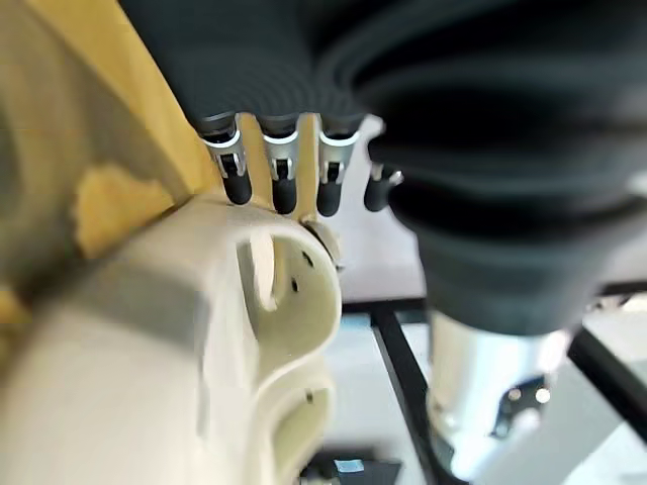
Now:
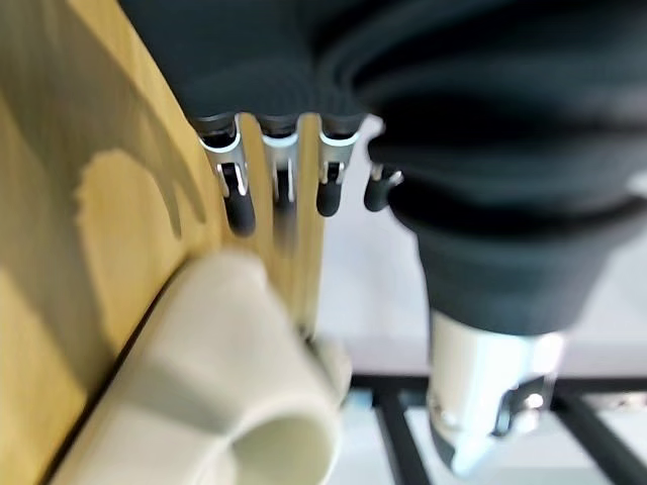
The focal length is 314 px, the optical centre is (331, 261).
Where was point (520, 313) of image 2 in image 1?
on the gripper
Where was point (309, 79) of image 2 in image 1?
on the gripper
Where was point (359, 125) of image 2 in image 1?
on the gripper
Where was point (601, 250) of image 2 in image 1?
on the gripper
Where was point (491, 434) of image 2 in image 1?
on the gripper
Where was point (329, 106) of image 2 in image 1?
on the gripper
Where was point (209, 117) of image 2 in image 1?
on the gripper
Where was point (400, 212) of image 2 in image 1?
on the gripper
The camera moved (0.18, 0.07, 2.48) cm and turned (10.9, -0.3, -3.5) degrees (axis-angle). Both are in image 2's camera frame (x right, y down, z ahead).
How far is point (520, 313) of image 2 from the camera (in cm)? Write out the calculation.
Same point in image 1: it moves with the camera, so can't triangulate
Estimated depth ≈ 6.8 cm
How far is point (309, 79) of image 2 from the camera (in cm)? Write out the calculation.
Same point in image 1: it moves with the camera, so can't triangulate
Estimated depth ≈ 6.0 cm
